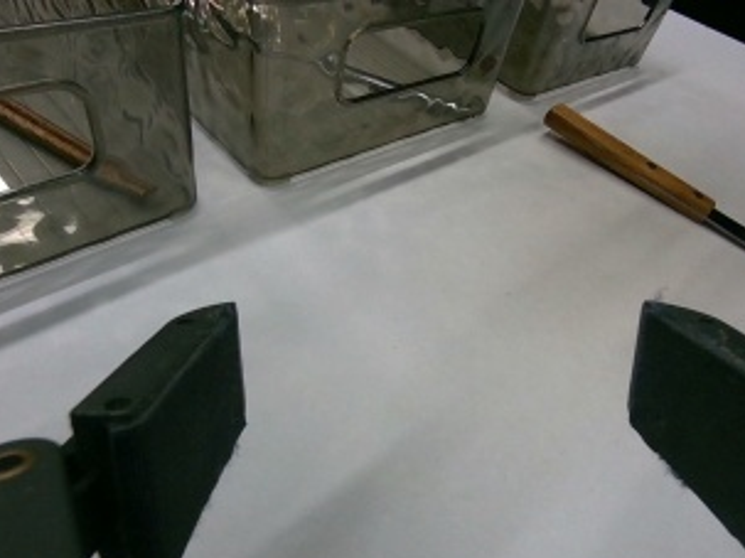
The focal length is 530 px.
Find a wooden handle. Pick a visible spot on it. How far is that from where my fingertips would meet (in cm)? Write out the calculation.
Where the fingertips would meet: pixel (444, 325), depth ≈ 11.2 cm
Wooden handle: pixel (593, 141), depth ≈ 28.1 cm
Forward = object depth − fingertip depth = 28.1 − 11.2 = 16.9 cm
Right of the fingertips ≈ 9.6 cm
Down from the fingertips ≈ -8.7 cm
Distance = √(forward² + right² + down²) = √(16.9² + 9.6² + (-8.7)²) = 21.3 cm
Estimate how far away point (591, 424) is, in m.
0.174
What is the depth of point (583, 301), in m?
0.213
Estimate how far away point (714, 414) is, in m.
0.079
